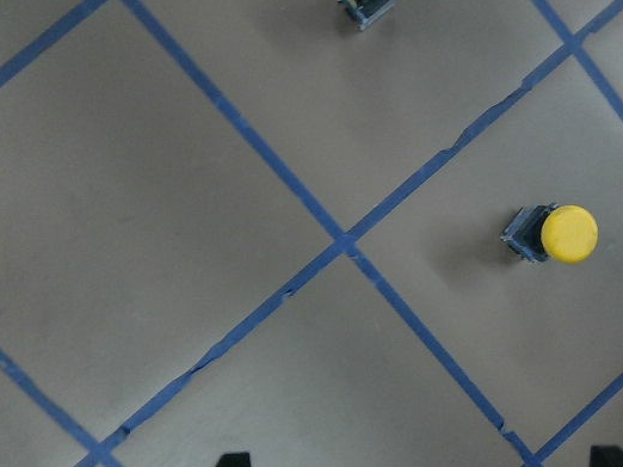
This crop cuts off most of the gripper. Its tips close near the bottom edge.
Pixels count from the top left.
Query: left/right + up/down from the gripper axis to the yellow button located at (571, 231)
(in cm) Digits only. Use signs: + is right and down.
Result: (11.5, -5.5)
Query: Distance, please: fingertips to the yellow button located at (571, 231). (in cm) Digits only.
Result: 24.5
